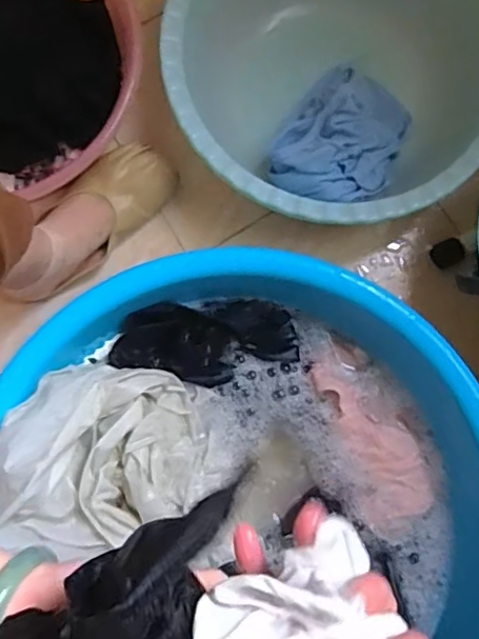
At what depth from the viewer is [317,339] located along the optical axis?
2.092ft

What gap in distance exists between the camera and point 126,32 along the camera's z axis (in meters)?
0.654

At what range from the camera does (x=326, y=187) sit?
26.22 inches

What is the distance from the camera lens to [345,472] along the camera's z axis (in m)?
0.616

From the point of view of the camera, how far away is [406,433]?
62.3 centimetres

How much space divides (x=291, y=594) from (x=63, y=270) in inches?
18.77

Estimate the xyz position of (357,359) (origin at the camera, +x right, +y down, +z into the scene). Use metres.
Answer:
(0.123, 0.040, 0.637)

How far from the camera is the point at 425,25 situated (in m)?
0.702

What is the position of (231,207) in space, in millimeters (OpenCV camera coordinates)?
(-10, -138, 736)

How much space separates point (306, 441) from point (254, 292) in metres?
0.159

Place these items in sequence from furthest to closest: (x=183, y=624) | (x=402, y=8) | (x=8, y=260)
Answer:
(x=402, y=8), (x=8, y=260), (x=183, y=624)

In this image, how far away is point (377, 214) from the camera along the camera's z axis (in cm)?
61.5

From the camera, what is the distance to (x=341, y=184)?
0.668 m

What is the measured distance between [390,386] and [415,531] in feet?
0.463

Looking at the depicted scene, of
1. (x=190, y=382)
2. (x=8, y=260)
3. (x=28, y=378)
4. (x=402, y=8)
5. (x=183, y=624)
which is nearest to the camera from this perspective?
(x=183, y=624)

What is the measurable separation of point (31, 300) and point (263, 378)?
0.953 ft

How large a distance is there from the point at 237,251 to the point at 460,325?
32.9cm

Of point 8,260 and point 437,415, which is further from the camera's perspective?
point 437,415

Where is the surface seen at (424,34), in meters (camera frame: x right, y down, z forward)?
(0.224, -0.346, 0.707)

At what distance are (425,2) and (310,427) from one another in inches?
20.09

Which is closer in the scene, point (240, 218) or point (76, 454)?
point (76, 454)

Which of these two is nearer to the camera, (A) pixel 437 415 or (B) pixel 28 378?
(B) pixel 28 378

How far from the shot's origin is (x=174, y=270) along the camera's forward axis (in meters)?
0.564
